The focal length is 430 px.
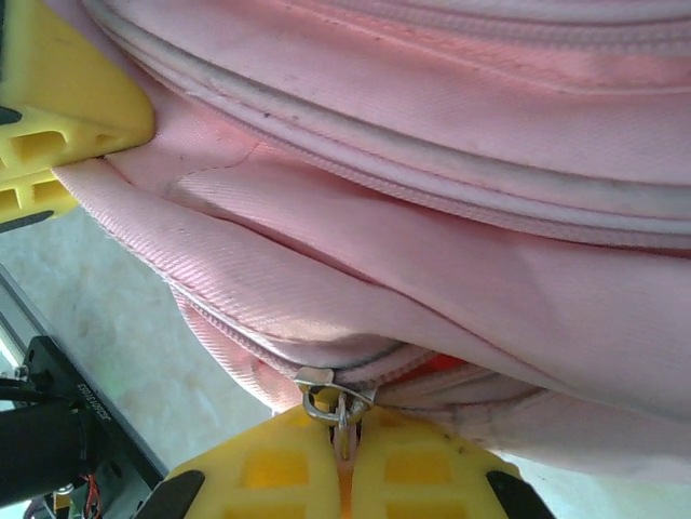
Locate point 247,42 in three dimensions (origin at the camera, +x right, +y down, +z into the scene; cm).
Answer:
(-2.0, -4.6, 8.7)

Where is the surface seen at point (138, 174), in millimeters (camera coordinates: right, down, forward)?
(-51, -22, 104)

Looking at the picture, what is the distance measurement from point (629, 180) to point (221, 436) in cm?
25.5

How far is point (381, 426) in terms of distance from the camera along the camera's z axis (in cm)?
7.5

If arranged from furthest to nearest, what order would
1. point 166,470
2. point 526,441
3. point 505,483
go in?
point 166,470 > point 526,441 > point 505,483

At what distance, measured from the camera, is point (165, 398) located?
0.285 m

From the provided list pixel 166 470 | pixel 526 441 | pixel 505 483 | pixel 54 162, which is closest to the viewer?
pixel 505 483

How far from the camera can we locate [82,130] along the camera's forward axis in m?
0.099

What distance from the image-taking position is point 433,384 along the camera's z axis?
8.1cm

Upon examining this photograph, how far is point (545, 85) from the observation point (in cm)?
6.8

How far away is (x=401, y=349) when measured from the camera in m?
0.075

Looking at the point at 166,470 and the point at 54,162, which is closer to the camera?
the point at 54,162

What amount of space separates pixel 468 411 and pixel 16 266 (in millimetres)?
473

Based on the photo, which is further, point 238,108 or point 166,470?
point 166,470

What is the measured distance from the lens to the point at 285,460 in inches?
2.67

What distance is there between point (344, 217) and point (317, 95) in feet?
0.078

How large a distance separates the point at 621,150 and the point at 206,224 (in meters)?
0.072

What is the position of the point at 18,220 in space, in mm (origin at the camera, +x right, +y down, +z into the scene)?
(-92, -12, 118)

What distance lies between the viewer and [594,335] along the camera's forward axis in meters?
0.064

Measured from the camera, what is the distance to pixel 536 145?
0.065 m

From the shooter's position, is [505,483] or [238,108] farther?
[238,108]

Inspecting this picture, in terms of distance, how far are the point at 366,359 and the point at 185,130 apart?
0.074 metres

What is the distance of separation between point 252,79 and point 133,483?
0.300 m
